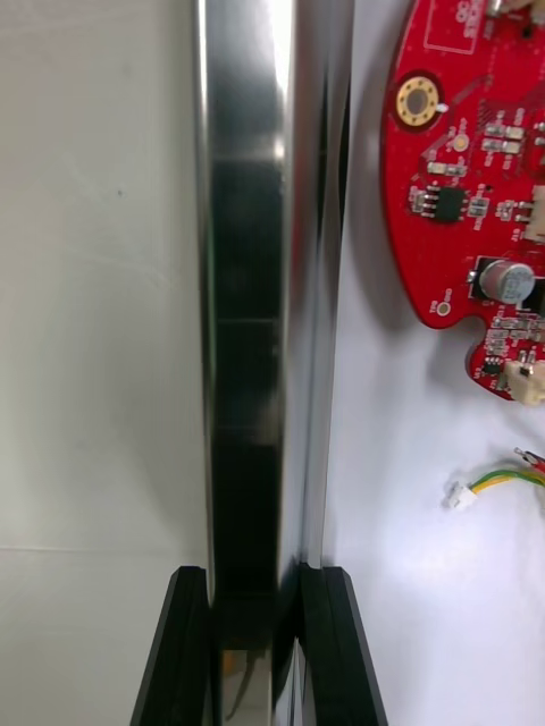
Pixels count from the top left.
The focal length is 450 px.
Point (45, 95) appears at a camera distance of 3.3 in.
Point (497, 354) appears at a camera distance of 3.5 in.
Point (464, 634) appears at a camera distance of 4.9 in.
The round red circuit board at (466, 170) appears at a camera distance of 3.1 in.
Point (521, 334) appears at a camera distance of 3.5 in.
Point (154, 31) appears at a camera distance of 3.1 in.
